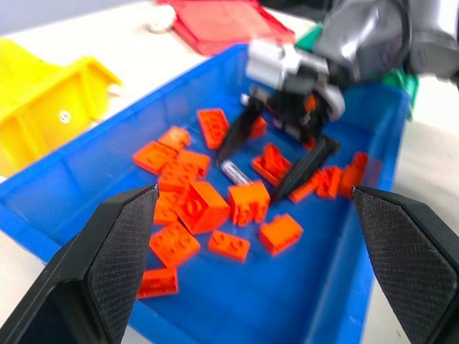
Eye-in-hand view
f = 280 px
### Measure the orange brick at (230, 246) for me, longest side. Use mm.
A ruler laid along the orange brick at (230, 246) would read about 31 millimetres.

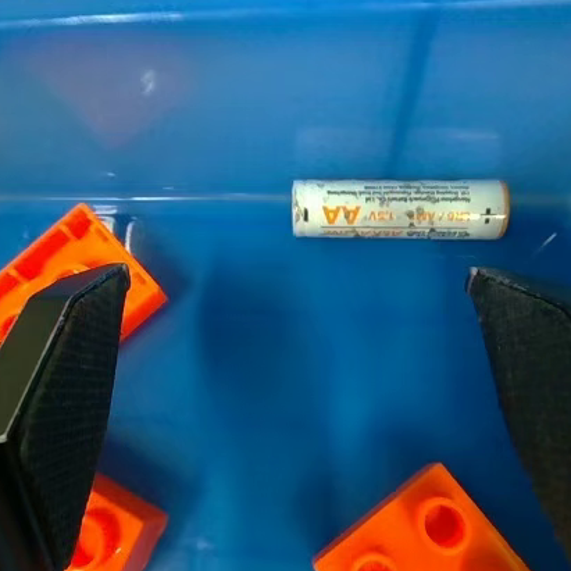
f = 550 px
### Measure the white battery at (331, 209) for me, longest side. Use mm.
A ruler laid along the white battery at (331, 209) would read about 49 millimetres.

